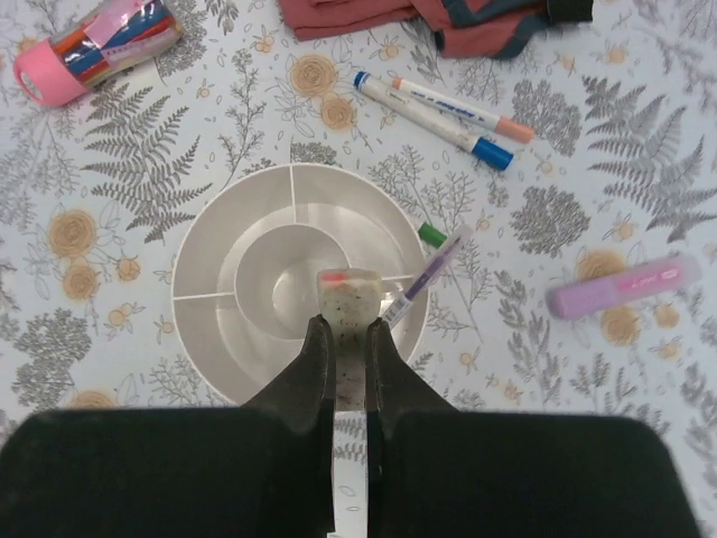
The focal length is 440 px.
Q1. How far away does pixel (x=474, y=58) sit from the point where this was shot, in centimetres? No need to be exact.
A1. 37 cm

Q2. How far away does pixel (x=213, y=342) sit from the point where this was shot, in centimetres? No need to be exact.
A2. 28 cm

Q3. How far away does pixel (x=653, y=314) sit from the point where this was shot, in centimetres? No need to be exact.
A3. 34 cm

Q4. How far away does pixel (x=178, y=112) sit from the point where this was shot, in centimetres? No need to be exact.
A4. 37 cm

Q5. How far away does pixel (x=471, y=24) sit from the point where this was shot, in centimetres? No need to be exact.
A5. 35 cm

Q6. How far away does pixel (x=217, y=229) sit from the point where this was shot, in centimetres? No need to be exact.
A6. 28 cm

